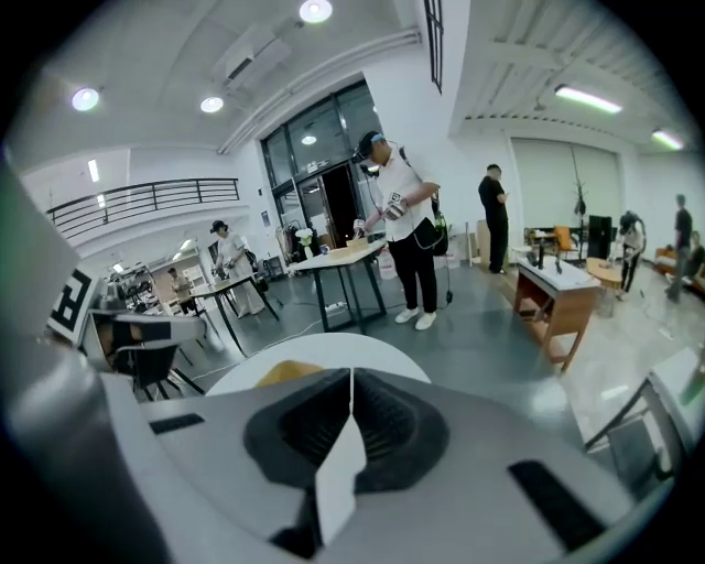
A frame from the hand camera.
Looking at this photo, what's the depth of the spot at pixel <394, 366>? Report lengths in metres. Roughly is fine.
0.3

The spot at pixel <368, 300> — depth? Report lengths in metres. Roughly is fine.
2.2

In this picture, how far from the camera is the spot at pixel <507, 305>? Report lengths in metres. Roughly is fine.
1.3

Which is more close to camera, the spot at pixel <469, 323> or the spot at pixel <314, 227>?
spot at pixel <469, 323>

